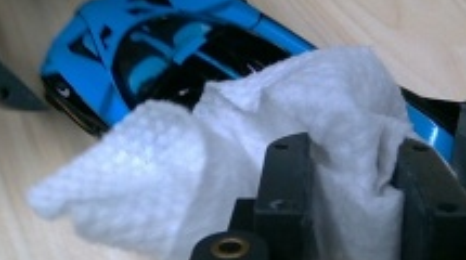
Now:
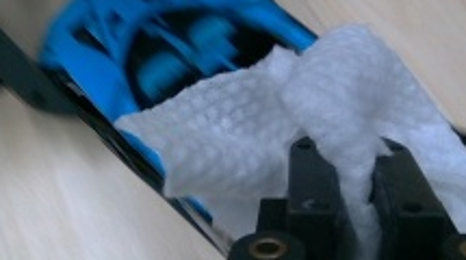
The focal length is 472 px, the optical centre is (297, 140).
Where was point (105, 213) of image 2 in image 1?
out of view
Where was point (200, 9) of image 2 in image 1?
moved
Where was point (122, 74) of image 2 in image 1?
moved
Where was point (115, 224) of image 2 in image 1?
out of view
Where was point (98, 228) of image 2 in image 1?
out of view
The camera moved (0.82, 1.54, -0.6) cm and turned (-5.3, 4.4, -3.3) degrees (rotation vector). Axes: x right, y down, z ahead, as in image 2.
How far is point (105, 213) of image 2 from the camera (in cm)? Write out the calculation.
In image 1: out of view, so can't triangulate
Estimated depth ~ 13.8 cm
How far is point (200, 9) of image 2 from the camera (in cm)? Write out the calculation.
In image 1: it moved, so can't triangulate
Estimated depth ~ 14.1 cm
